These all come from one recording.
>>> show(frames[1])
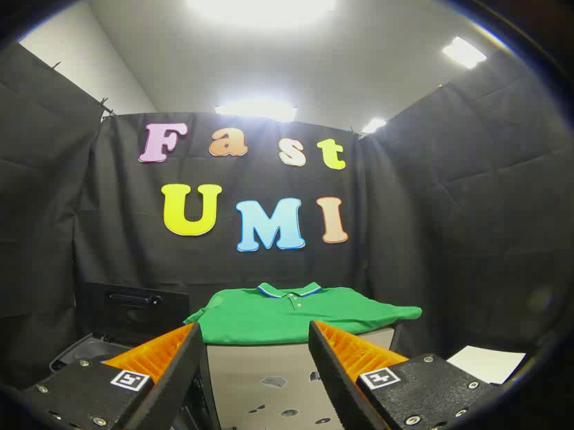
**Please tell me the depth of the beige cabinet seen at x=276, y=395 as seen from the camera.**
0.321 m

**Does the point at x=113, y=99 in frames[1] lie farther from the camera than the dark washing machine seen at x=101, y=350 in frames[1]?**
Yes

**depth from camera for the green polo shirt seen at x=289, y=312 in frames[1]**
0.412 m

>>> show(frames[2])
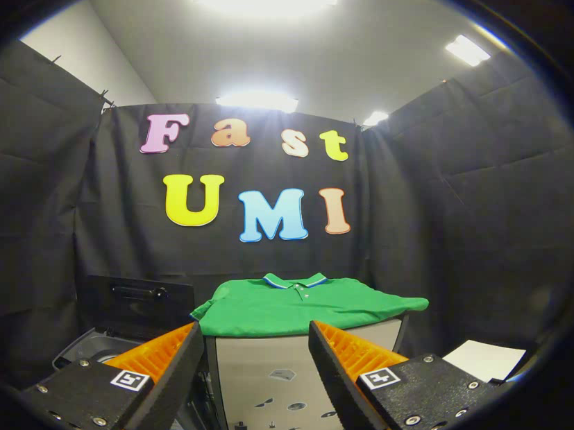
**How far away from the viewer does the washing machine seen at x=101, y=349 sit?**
0.338 m

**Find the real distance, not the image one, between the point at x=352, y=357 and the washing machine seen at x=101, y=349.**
0.655 m

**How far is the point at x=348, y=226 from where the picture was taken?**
1.238 m

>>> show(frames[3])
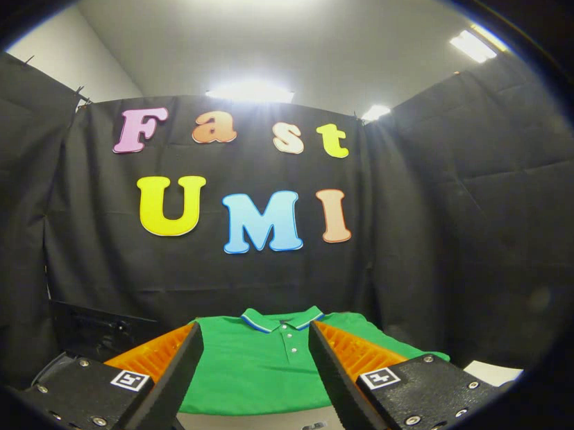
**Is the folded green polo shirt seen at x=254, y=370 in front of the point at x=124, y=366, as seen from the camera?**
No

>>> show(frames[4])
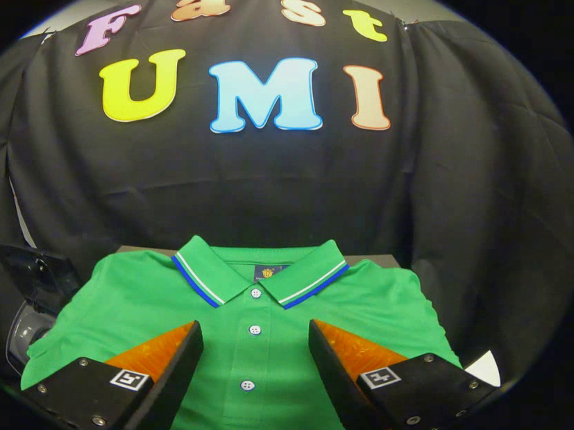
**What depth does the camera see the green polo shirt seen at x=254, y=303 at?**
0.186 m

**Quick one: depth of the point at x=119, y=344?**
0.121 m

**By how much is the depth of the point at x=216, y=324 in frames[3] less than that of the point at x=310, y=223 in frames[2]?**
0.801 m

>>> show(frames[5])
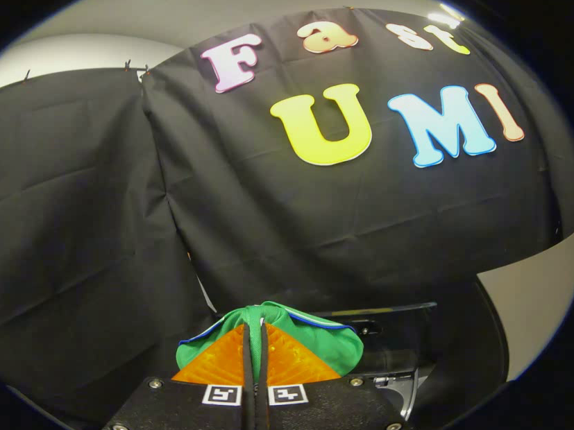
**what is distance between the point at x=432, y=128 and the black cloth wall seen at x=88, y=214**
1.150 m

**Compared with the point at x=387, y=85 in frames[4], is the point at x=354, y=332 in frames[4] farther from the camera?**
No

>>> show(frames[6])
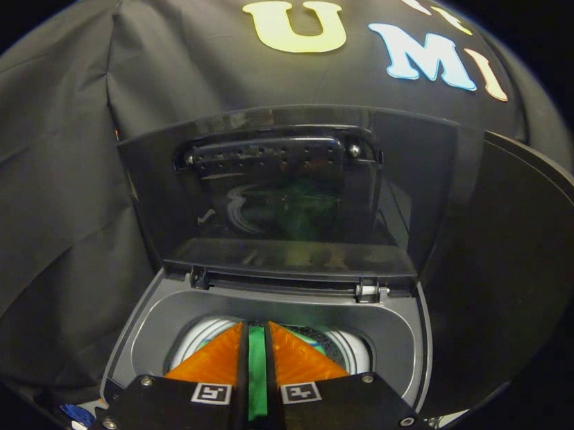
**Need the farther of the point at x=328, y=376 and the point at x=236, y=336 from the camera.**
The point at x=236, y=336

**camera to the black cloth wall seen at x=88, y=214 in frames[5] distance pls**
0.483 m

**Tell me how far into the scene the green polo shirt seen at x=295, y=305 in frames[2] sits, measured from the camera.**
0.409 m

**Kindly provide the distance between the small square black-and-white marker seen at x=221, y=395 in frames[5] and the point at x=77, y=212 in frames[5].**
0.709 m

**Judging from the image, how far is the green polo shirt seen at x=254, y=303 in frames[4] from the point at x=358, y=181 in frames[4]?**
0.694 m

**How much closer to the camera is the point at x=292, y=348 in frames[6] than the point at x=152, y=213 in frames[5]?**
0.553 m

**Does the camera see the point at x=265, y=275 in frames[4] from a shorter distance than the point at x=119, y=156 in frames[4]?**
Yes

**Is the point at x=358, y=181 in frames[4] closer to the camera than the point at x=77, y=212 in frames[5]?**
No

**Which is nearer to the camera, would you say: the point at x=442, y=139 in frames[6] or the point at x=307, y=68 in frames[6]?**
The point at x=442, y=139 in frames[6]

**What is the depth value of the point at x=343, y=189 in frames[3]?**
1.136 m

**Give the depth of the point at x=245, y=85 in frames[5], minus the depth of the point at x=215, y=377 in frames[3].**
0.497 m

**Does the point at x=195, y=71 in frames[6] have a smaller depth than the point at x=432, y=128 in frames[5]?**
Yes

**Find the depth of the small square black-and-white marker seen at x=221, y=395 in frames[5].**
0.053 m

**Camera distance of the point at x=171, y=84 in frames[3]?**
2.014 m

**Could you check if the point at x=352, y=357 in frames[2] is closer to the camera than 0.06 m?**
No

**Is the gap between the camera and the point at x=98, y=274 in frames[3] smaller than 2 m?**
Yes

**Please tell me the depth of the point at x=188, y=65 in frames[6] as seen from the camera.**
0.475 m

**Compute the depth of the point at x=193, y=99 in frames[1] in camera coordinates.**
2.383 m

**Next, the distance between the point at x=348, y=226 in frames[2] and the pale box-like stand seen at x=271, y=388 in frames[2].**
1.032 m

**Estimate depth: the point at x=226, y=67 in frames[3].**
1.924 m

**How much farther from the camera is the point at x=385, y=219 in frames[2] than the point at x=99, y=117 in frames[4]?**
0.628 m

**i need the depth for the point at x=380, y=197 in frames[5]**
0.709 m

